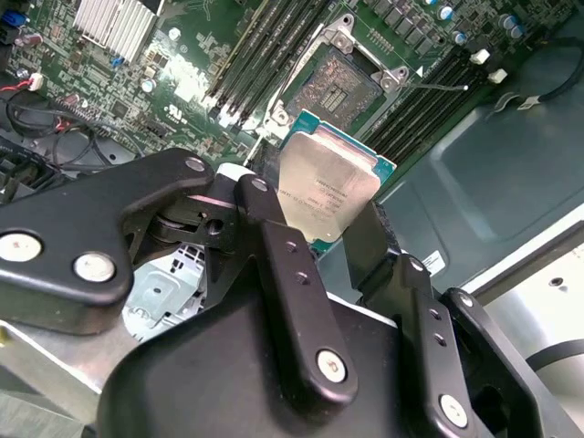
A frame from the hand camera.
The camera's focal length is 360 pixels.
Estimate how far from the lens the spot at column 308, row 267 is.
~8.4 cm
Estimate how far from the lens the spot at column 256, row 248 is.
~8.7 cm
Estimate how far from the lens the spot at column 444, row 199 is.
~25.4 cm
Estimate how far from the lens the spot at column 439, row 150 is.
~29.6 cm
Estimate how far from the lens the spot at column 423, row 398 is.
~6.8 cm
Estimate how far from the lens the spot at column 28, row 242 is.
~5.9 cm
